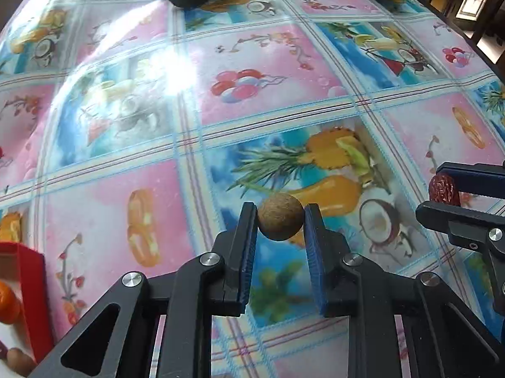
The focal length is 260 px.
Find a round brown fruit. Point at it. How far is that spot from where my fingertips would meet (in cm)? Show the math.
Where the fingertips would meet: pixel (278, 217), depth ≈ 13.1 cm
Round brown fruit: pixel (281, 216), depth ≈ 11.3 cm
Forward = object depth − fingertip depth = 11.3 − 13.1 = -1.8 cm
Right of the fingertips ≈ 0.1 cm
Down from the fingertips ≈ -0.5 cm
Straight-line distance = √(forward² + right² + down²) = √((-1.8)² + 0.1² + (-0.5)²) = 1.9 cm
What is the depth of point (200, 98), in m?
0.205
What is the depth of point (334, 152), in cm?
18.7
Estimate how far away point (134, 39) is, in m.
0.253
